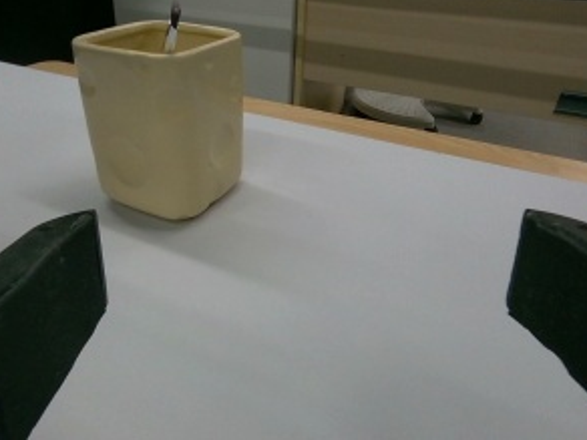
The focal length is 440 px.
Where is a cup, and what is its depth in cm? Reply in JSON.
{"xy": [161, 97], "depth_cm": 23.4}
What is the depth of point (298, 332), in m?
0.212
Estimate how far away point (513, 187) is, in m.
0.333
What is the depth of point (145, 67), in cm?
22.7
